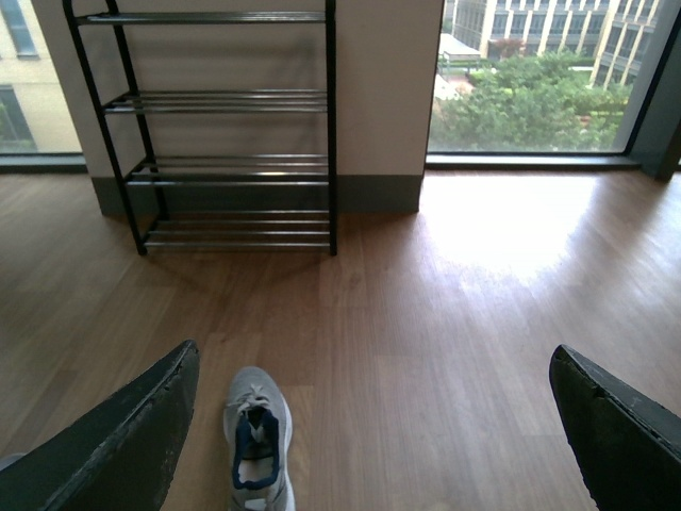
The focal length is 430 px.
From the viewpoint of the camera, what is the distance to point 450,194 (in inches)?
51.41

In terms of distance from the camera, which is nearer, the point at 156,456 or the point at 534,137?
the point at 156,456

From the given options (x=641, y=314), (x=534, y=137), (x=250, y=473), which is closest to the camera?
(x=250, y=473)

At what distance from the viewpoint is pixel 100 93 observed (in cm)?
99.9

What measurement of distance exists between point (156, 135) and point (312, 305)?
66.5 cm

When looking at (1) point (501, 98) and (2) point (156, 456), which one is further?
(1) point (501, 98)

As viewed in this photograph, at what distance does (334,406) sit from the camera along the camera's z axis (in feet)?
2.243

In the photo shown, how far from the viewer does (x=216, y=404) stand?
68.8 centimetres

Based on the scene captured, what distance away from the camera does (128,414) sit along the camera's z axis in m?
0.072

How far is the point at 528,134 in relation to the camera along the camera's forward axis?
1527 millimetres

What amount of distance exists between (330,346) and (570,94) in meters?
1.280

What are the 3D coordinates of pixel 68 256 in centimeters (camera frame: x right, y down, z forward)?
(-67.8, -1.1, 104.7)

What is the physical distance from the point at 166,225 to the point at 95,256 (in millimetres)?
210

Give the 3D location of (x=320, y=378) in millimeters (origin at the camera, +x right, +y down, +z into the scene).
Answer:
(-34, 202, 727)

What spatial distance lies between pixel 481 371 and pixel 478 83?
1088mm

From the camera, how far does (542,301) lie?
890mm

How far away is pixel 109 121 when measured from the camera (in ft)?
3.503

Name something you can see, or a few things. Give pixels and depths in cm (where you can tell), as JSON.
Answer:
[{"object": "rack", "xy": [230, 129]}, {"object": "floor sneaker", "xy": [256, 448], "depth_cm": 56.9}]
